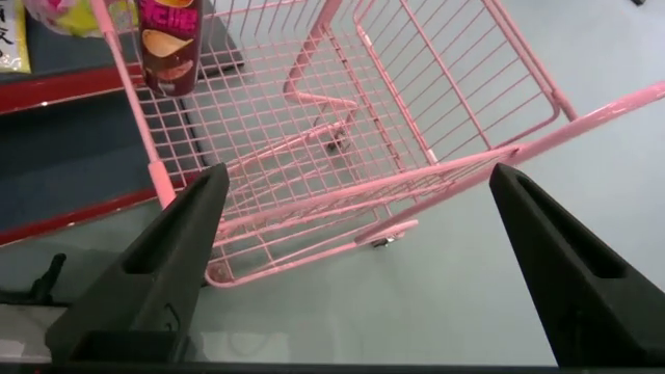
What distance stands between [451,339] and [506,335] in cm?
20.3

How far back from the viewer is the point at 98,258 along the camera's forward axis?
2.945 feet

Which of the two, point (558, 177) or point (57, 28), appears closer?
point (57, 28)

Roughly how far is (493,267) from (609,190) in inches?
27.24

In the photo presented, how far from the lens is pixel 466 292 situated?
43.45 inches

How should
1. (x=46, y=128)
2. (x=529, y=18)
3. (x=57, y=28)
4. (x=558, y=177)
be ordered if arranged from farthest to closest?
(x=529, y=18) > (x=558, y=177) > (x=46, y=128) > (x=57, y=28)

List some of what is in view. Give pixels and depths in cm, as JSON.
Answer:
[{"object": "maroon can", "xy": [170, 47], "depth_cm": 37.6}]

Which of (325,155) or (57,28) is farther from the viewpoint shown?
(325,155)

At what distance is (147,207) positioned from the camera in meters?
0.96

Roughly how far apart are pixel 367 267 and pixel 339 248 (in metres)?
0.17

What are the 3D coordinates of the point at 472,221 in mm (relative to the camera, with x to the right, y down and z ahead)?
(492, 117, 1180)

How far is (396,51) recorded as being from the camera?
1.44m

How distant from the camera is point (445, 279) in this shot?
43.20 inches

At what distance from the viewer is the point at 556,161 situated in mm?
1386

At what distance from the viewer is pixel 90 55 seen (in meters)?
0.55

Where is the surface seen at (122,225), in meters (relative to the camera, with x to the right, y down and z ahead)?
(-0.569, 0.103, 0.929)

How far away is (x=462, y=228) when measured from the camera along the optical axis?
3.820ft

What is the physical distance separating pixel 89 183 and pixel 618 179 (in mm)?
1899
